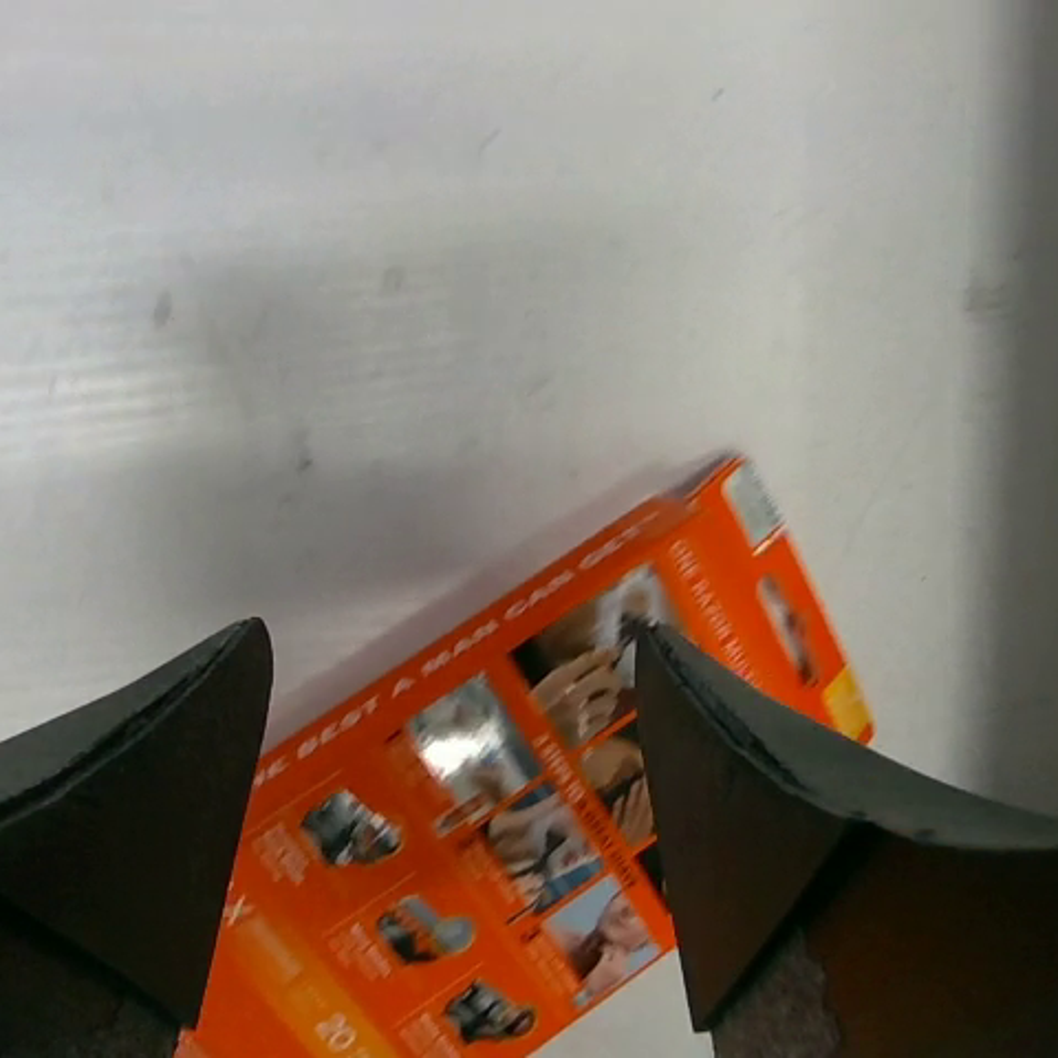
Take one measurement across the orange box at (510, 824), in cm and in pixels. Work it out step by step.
Real size ≈ 10.0 cm
Edge pixels: (404, 664), (617, 985)
Apparent size = √((617 − 404)² + (985 − 664)²) = 385 px
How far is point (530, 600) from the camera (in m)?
0.211
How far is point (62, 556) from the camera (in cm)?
19.3
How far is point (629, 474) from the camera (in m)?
0.224
